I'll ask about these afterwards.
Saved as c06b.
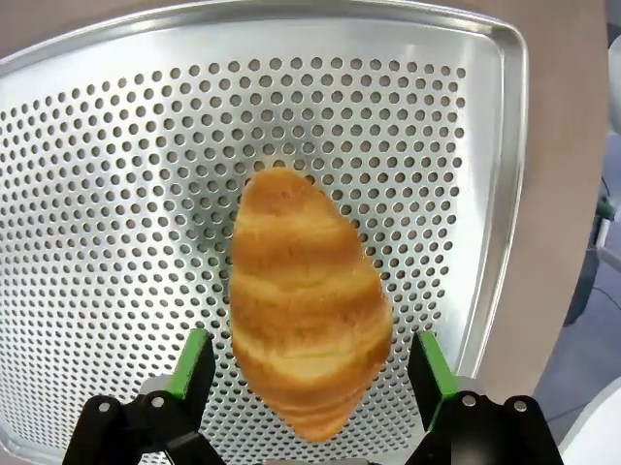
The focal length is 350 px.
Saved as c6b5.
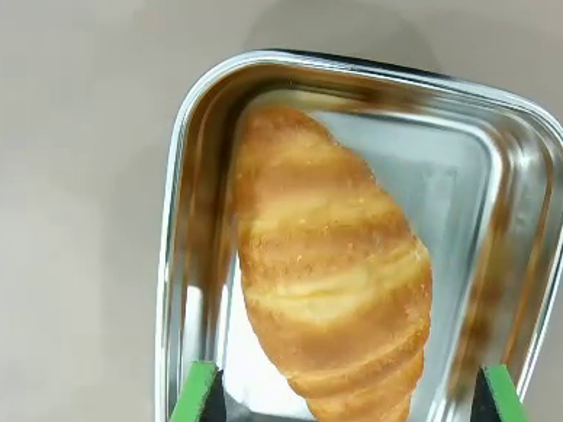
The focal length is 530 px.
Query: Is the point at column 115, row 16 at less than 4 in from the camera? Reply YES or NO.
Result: NO
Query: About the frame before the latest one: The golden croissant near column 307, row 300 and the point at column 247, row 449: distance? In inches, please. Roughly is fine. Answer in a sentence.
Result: My estimate is 6 in.
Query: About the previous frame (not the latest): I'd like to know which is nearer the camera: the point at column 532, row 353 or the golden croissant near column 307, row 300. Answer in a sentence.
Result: It's the golden croissant near column 307, row 300.
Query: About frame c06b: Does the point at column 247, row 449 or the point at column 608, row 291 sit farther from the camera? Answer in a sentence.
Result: My answer is the point at column 608, row 291.
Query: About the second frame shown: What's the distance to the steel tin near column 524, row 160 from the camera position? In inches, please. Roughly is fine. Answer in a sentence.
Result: That's 7 in.
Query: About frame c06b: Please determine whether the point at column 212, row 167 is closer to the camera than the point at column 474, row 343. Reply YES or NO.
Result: YES
